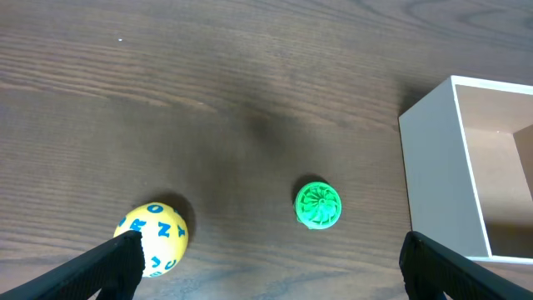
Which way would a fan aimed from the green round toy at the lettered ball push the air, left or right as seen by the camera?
left
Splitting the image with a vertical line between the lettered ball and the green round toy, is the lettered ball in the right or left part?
left
